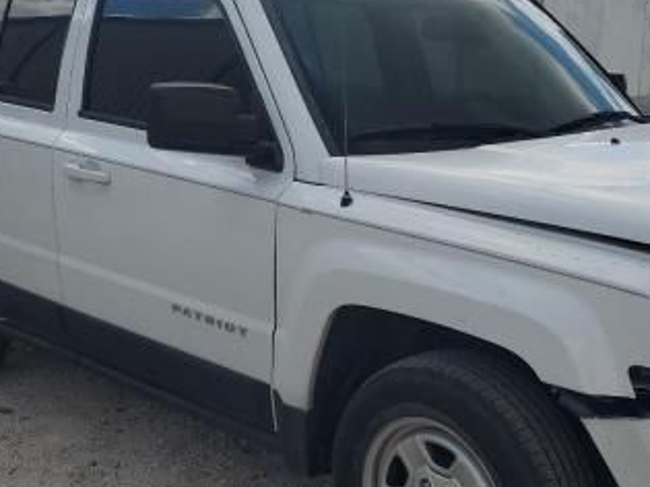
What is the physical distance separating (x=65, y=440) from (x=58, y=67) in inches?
59.7

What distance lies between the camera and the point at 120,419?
4589mm

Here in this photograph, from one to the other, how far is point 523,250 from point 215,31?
1.43 m

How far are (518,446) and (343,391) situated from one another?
0.78 meters

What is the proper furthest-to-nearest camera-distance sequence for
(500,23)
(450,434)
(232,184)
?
(500,23) > (232,184) > (450,434)

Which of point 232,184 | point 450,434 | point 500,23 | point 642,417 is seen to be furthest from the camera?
point 500,23

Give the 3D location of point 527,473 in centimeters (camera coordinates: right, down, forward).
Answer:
(49, 56, 249)

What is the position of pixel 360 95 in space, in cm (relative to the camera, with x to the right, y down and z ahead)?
(11, -46, 328)

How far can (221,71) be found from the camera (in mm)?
3401

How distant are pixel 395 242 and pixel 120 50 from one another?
153cm

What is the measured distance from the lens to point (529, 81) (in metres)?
3.69

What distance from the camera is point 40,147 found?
403 cm

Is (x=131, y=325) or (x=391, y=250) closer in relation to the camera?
(x=391, y=250)

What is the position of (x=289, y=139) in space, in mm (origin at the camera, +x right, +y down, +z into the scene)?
(-101, -308, 3113)

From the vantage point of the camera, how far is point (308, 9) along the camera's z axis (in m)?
3.39

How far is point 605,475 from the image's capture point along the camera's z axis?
8.54ft

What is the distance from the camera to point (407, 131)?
3228 mm

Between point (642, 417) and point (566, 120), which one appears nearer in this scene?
point (642, 417)

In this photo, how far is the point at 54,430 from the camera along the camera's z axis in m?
4.50

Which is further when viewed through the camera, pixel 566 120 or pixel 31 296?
pixel 31 296

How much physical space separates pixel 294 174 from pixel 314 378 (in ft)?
1.99

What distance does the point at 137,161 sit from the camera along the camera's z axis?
359 cm

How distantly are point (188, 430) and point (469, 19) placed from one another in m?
2.05
